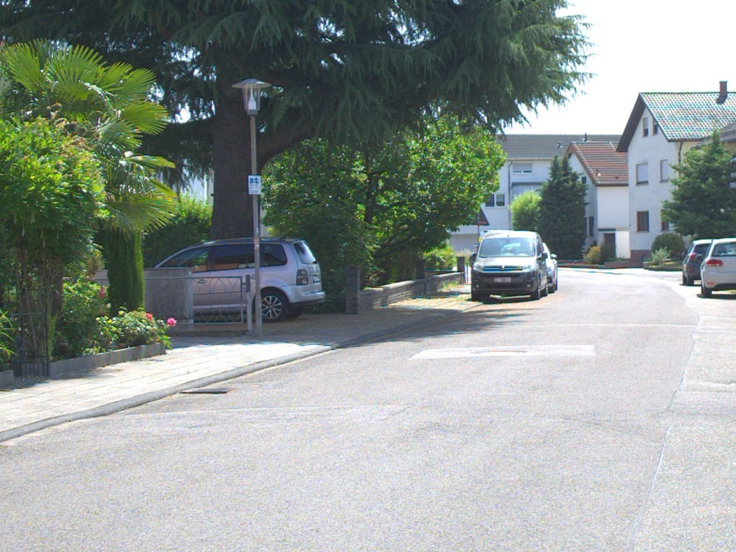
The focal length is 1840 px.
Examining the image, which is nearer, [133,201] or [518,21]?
[133,201]

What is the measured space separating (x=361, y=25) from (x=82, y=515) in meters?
22.7

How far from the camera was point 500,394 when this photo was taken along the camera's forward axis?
17630 millimetres

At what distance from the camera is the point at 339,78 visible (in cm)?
3351

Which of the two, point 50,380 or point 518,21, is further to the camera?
point 518,21

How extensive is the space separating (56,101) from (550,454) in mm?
11513

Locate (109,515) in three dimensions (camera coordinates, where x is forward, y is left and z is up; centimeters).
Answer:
(1053, 148, -136)

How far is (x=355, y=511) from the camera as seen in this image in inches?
410

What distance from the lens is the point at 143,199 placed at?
23.4 m

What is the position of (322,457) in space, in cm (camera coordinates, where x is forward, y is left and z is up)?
(1283, 31, -126)

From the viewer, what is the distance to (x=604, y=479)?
11754 millimetres

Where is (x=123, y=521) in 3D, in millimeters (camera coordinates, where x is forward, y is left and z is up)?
(10175, 1351, -1346)

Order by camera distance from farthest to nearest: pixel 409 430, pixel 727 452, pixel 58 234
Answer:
pixel 58 234 → pixel 409 430 → pixel 727 452

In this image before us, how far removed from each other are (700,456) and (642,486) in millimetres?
1649

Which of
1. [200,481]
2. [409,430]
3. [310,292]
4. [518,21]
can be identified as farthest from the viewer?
[310,292]

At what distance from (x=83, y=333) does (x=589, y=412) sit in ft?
28.2

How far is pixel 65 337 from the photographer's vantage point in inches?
846

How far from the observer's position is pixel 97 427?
1625 centimetres

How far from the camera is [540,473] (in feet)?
39.4

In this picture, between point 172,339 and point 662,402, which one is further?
point 172,339

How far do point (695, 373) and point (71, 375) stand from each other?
7.17 meters

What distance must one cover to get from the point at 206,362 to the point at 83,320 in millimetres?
1973

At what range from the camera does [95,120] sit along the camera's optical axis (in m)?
23.2
